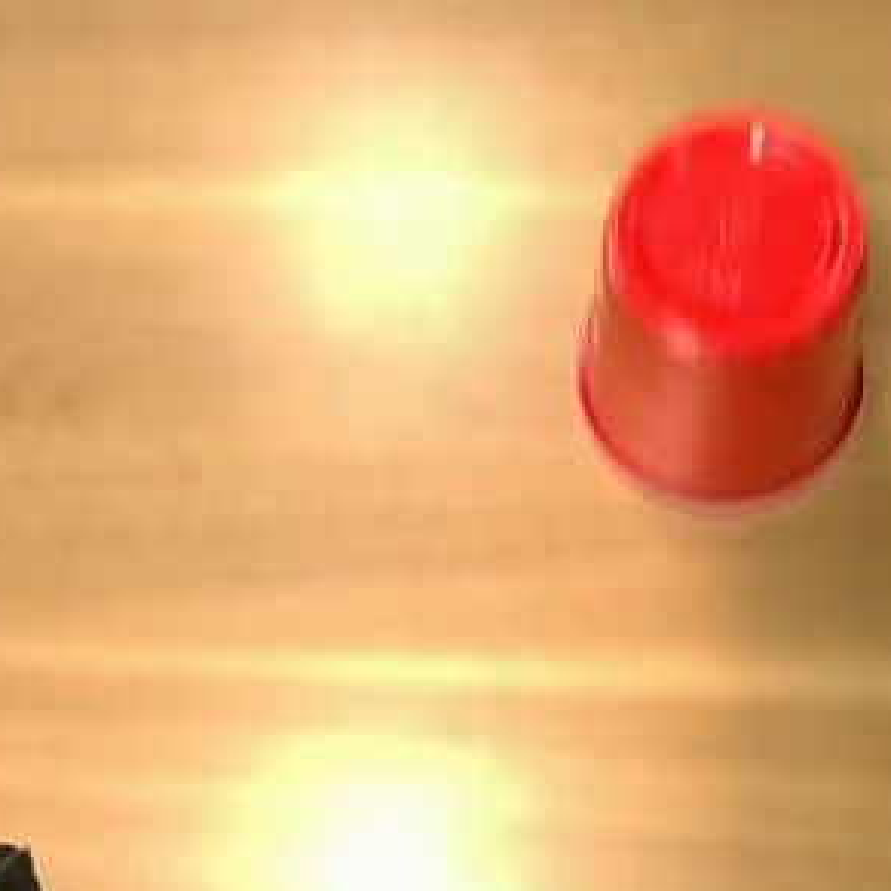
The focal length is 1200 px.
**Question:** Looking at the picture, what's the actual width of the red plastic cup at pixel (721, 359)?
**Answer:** Roughly 6.6 centimetres.

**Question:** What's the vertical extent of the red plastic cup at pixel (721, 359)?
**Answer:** Roughly 11.2 centimetres.

